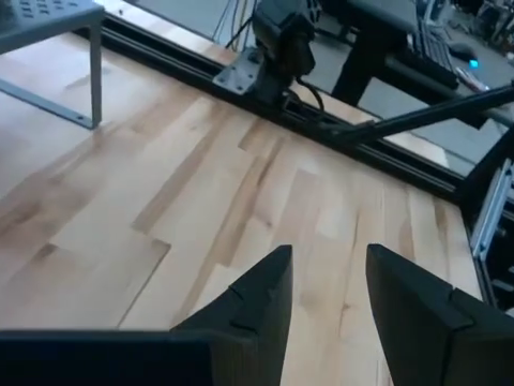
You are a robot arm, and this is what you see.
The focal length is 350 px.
Relative to the jaws and in their own frame, the grey stand near (1, 26) is 0.219 m left, 0.085 m up and 0.167 m forward.
